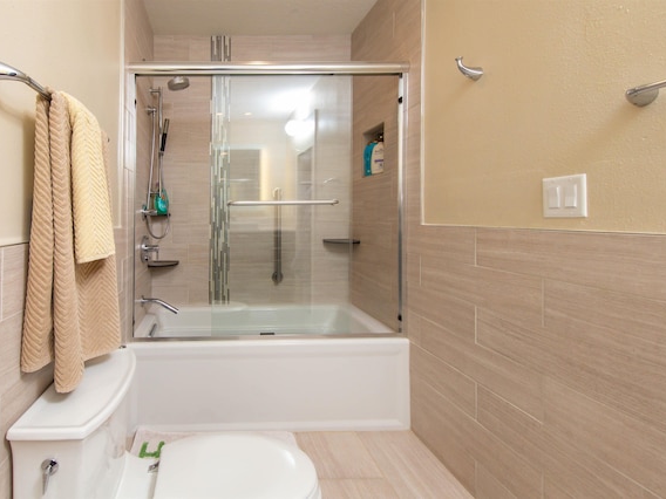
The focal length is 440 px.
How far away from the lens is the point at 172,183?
297 cm

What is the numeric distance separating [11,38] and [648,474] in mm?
1652

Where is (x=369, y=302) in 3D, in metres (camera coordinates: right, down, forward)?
(0.19, 0.28, 2.32)

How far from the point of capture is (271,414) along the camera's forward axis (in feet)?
6.72

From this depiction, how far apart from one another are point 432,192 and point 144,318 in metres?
1.58

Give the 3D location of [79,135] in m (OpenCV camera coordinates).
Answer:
(-0.64, -0.29, 1.13)

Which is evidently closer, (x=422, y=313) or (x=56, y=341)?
(x=56, y=341)

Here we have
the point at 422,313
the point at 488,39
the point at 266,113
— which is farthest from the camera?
the point at 266,113

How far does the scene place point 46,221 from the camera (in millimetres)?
1034

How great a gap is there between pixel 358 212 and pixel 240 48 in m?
1.65

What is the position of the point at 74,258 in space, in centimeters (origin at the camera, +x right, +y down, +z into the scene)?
(-64, 2, 111)

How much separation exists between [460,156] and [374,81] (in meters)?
0.81

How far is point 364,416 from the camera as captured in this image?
6.80 ft

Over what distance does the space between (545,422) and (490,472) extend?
1.16ft

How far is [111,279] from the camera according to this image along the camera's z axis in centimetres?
130

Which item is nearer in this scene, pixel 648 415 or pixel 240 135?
pixel 648 415

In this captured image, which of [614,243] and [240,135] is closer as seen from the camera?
[614,243]

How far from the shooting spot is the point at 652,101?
89 cm

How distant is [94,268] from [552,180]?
49.3 inches

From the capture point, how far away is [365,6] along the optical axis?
2695 mm

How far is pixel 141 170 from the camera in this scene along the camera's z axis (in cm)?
244

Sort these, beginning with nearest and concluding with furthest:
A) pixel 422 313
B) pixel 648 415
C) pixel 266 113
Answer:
pixel 648 415, pixel 422 313, pixel 266 113

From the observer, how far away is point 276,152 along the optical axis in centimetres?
229
